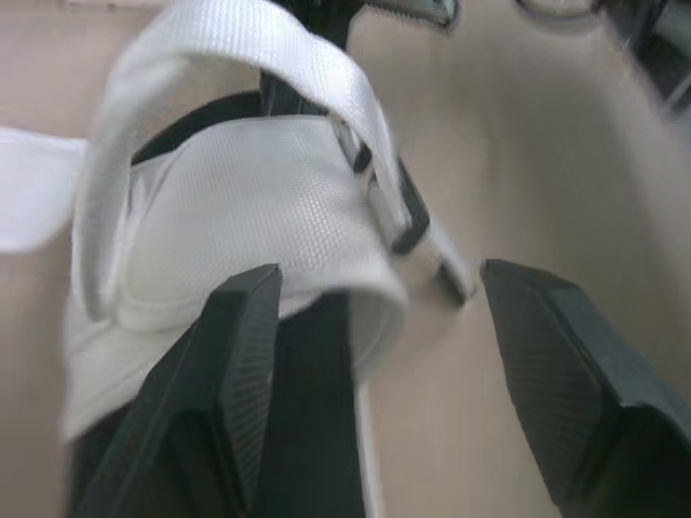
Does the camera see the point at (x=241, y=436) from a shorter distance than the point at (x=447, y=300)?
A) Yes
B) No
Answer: A
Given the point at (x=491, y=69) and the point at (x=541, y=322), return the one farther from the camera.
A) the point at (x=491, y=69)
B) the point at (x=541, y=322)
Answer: A
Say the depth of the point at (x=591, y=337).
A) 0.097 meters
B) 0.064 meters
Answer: B
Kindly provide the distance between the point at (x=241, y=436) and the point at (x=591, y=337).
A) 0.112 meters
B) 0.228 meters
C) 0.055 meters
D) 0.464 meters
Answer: C
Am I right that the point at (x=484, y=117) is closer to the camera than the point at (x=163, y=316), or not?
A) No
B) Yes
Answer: A
